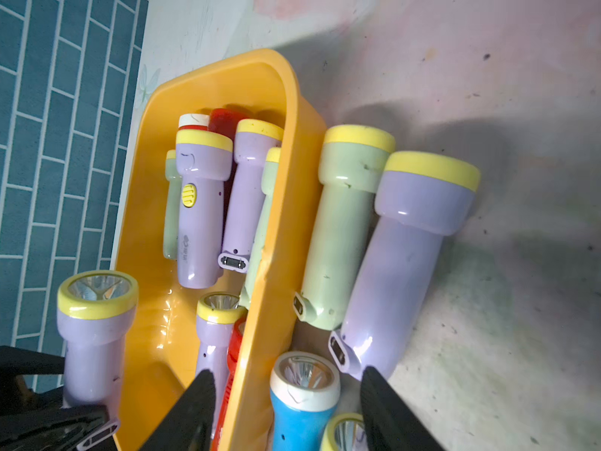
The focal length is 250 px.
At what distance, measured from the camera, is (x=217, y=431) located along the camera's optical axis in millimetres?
194

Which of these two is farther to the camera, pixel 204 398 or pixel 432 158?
pixel 432 158

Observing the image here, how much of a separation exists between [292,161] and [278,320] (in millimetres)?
96

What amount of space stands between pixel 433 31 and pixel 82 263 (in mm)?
705

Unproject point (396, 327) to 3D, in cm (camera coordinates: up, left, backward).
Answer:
(-5.1, -5.0, -13.8)

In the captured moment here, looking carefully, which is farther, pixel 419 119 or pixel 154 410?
pixel 154 410

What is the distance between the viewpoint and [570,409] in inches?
4.78

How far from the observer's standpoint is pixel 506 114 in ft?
0.49

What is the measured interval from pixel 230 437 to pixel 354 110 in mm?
224

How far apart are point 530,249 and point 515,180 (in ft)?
0.11

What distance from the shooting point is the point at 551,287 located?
0.13 metres

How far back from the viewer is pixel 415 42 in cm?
18.1

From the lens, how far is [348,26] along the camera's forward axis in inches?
8.49

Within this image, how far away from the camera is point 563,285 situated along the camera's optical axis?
0.419 feet

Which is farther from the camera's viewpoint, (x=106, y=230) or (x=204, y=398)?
(x=106, y=230)

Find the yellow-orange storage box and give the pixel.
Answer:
(268, 78)

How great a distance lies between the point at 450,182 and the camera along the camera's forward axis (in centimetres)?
12.4

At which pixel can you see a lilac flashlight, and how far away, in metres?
(94, 331), 0.154 metres

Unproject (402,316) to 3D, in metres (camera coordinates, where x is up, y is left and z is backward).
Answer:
(-0.045, -0.054, -0.138)
